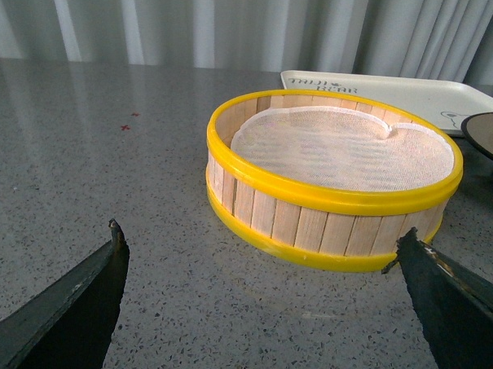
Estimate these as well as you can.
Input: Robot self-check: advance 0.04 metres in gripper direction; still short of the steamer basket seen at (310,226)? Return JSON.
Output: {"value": true}
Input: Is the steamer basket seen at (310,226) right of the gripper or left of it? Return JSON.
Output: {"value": "right"}
